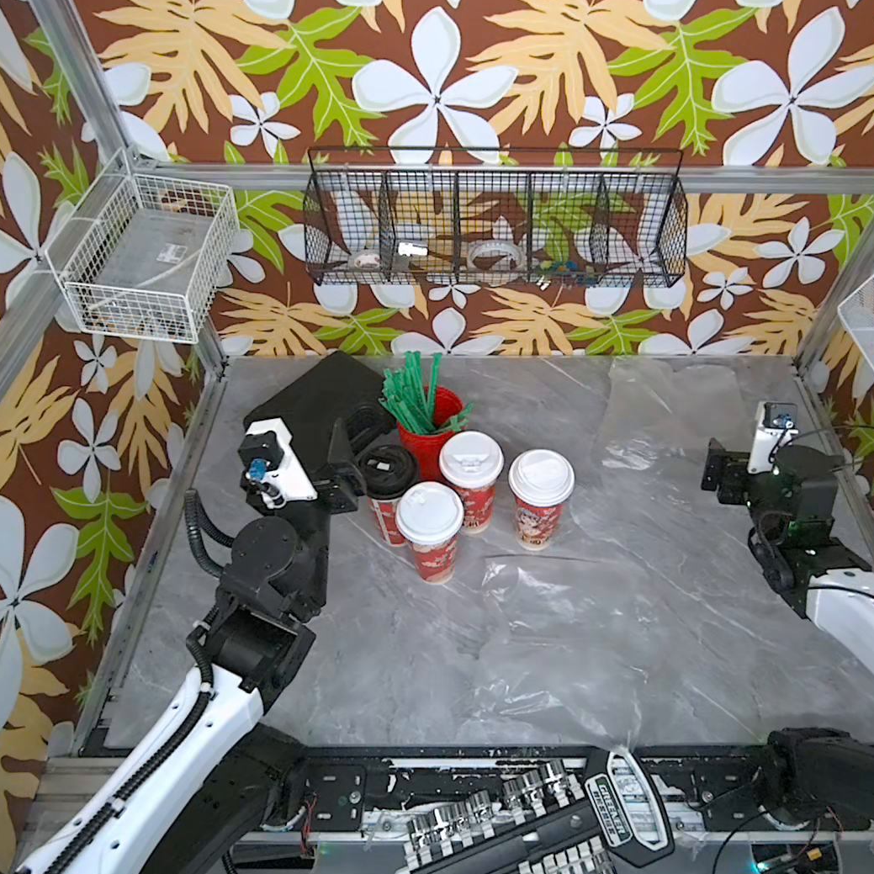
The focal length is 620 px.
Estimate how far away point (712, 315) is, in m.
1.191
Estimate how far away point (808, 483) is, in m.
0.632
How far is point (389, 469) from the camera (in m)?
0.849
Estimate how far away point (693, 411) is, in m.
1.091
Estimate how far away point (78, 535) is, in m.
0.843
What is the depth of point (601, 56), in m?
0.827
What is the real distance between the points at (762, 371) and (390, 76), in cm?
86.1
